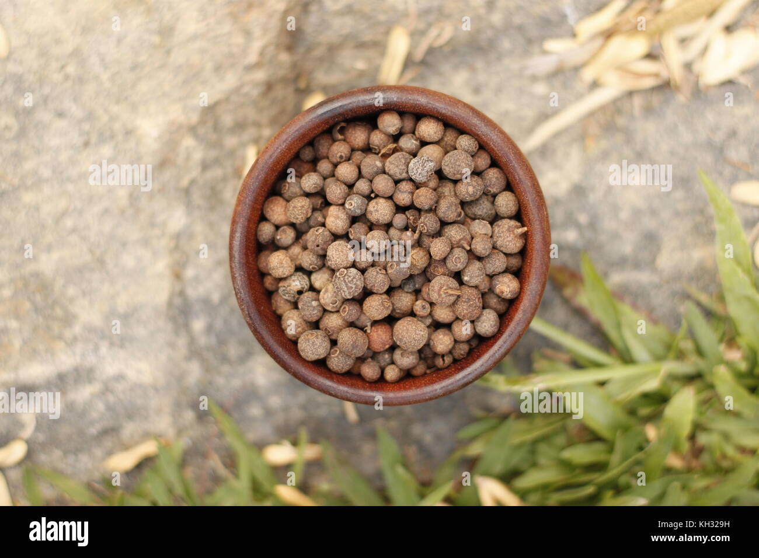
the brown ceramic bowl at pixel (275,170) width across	7 cm
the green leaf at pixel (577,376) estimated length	6 cm
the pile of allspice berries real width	6 cm
